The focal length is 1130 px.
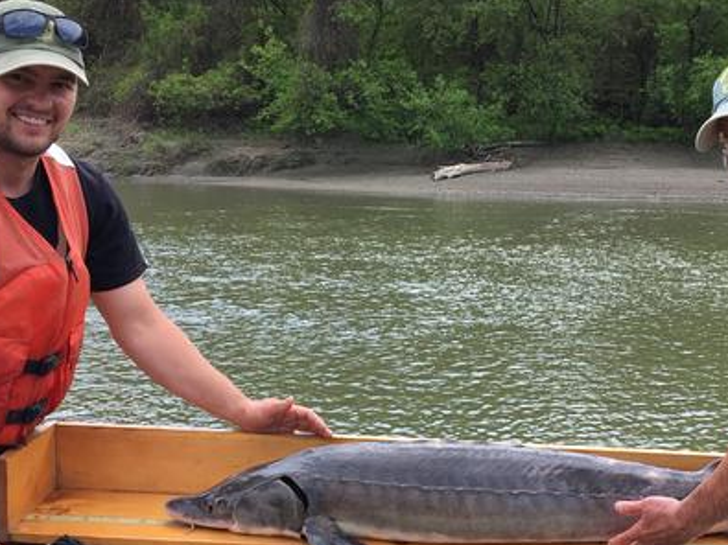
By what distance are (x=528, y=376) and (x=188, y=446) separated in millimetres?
6610

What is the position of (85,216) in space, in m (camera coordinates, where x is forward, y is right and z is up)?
(3.62, -0.86, 0.17)

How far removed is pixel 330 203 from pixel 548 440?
20.1 metres

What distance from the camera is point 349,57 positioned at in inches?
1660

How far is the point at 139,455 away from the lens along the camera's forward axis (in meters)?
4.12

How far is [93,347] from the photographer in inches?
454

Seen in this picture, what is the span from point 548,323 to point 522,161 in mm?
23968

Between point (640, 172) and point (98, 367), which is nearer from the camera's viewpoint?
point (98, 367)

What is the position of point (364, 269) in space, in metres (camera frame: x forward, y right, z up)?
(17.13, 0.01, 0.03)

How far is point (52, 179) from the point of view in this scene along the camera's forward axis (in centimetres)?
338

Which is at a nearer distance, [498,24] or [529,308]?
[529,308]

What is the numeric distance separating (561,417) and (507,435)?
0.70 m

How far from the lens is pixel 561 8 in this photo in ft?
139

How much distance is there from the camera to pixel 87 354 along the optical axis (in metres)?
11.2

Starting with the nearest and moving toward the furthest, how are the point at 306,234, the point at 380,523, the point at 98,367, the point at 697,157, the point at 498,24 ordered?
the point at 380,523, the point at 98,367, the point at 306,234, the point at 697,157, the point at 498,24

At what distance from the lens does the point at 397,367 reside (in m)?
10.7

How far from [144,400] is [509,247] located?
1146cm

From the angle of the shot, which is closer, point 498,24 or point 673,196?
point 673,196

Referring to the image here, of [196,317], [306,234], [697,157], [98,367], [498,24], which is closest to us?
[98,367]

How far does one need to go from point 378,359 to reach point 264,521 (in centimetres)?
742

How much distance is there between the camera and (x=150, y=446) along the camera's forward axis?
4121 millimetres

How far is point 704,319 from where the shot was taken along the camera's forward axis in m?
13.1

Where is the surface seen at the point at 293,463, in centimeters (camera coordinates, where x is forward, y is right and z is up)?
(366, -22, -62)
